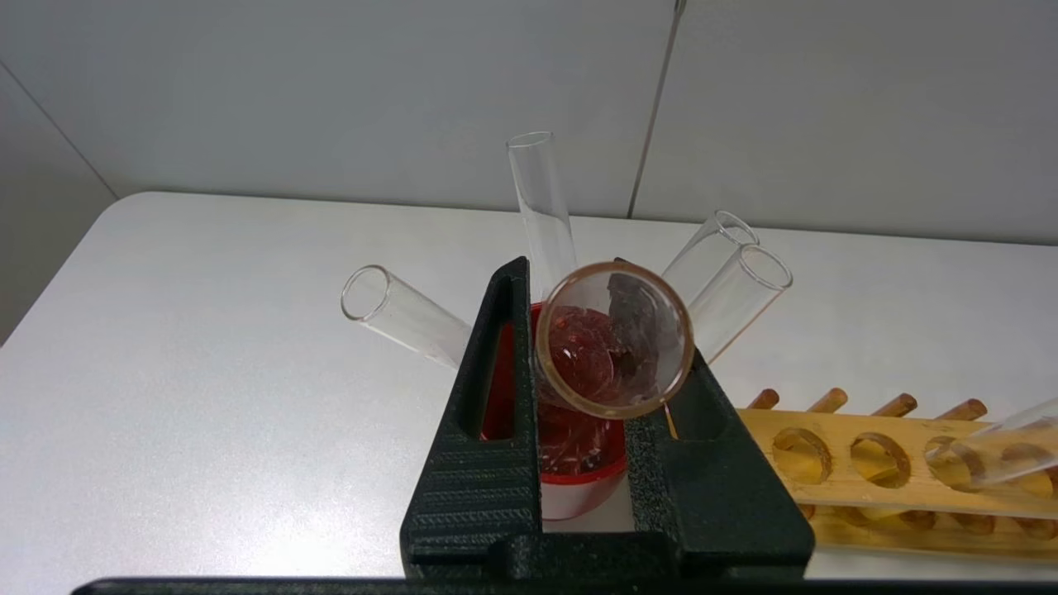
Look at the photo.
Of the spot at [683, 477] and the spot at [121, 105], the spot at [683, 477] is higher.
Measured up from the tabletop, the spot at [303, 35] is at 130 mm.
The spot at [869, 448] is 80 mm above the tabletop.
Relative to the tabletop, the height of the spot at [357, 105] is 85 mm.
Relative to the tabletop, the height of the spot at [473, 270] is 0 mm.
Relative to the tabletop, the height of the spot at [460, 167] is 40 mm.
